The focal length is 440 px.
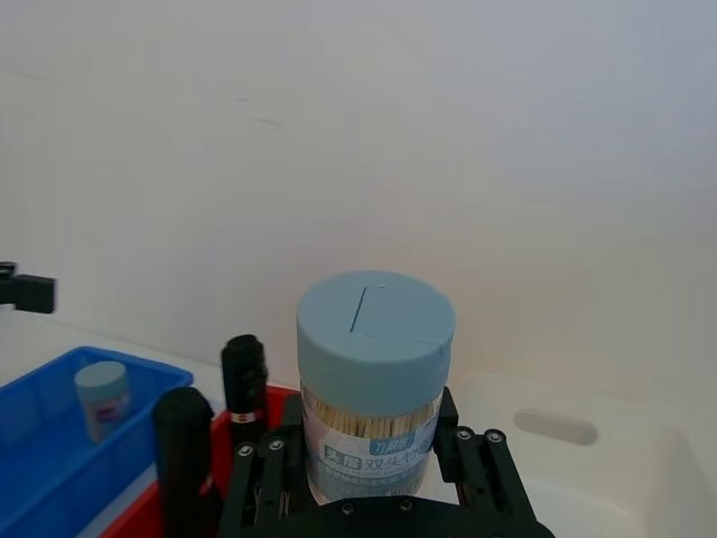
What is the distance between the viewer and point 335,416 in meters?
0.12

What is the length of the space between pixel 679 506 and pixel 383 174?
1.290 feet

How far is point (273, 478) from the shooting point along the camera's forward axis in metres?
0.13

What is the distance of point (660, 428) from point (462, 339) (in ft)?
0.65

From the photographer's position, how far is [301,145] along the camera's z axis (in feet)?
1.62

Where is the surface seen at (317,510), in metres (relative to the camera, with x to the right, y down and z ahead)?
(-0.010, 0.060, 0.110)

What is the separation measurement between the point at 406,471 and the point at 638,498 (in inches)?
15.95

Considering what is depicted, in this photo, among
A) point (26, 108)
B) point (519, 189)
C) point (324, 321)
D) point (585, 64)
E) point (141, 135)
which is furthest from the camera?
point (26, 108)

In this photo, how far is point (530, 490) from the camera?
17.66 inches

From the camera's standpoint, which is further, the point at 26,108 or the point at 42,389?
the point at 26,108

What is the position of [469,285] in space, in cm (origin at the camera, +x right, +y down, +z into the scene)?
(12.2, 1.7, 47.6)

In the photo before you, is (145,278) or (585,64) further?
(145,278)

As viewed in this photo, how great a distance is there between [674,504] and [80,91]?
0.79 metres

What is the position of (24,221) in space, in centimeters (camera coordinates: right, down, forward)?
(-52.5, -7.6, 68.9)

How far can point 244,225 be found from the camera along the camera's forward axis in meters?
0.56

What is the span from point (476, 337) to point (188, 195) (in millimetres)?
398

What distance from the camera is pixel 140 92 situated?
0.55 metres

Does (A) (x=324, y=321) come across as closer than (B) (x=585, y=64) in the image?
Yes

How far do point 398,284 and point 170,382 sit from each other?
460mm

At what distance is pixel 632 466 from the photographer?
412mm

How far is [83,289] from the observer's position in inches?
27.47

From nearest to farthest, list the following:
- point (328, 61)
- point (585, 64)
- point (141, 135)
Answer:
point (585, 64), point (328, 61), point (141, 135)

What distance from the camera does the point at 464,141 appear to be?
433 millimetres
